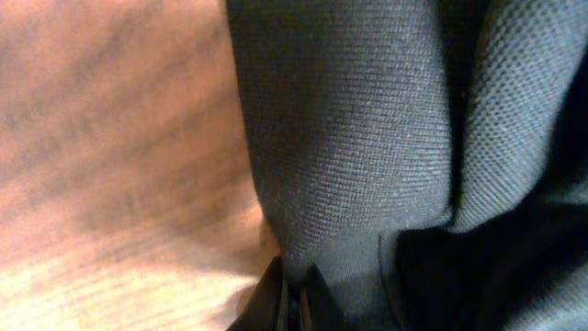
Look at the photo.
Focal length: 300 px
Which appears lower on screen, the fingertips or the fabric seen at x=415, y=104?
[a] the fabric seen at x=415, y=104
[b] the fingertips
[b] the fingertips
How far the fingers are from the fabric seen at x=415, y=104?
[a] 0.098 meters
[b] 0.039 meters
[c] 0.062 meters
[c] 0.062 meters
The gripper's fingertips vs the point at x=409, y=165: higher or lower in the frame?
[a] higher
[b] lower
[b] lower
